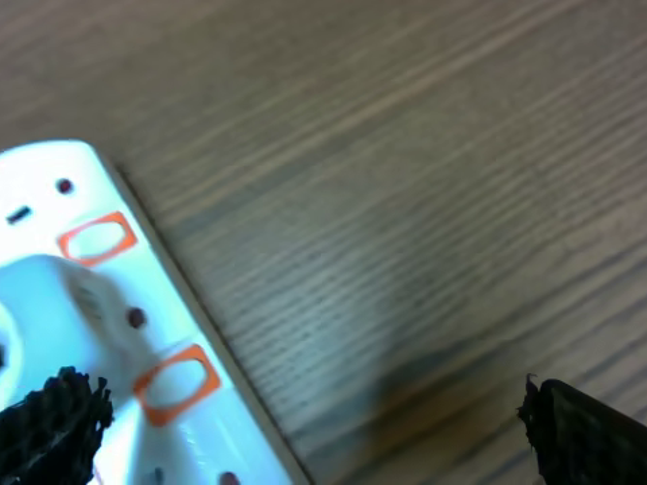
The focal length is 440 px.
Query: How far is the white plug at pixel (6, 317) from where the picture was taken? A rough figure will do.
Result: About 10cm.
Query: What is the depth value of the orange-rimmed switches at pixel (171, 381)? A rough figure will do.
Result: About 13cm.
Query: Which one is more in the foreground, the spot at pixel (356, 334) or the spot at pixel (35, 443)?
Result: The spot at pixel (35, 443).
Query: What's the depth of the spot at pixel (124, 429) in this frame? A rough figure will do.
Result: About 12cm.
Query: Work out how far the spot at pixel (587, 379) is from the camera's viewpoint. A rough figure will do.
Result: About 14cm.
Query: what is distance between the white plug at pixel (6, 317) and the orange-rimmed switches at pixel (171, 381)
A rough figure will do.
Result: About 5cm.
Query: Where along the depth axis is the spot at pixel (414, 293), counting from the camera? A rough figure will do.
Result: About 15cm.
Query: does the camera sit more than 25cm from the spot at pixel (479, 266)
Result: No.
